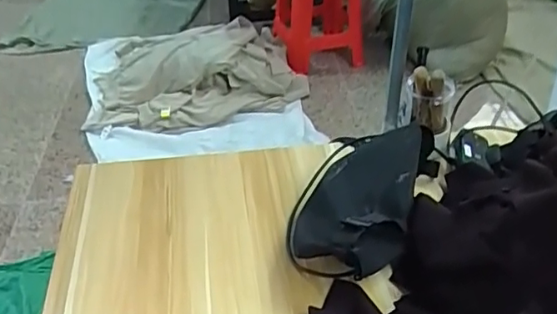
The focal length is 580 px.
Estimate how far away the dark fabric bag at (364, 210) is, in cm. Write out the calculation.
Endpoints: (355, 138), (355, 280)
True size ≈ 19.2 cm
Size in the image = 280 - 138 = 142 px
Distance from the camera = focal length × true size / size in the image = 580 × 19.2 / 142 = 78.4 cm
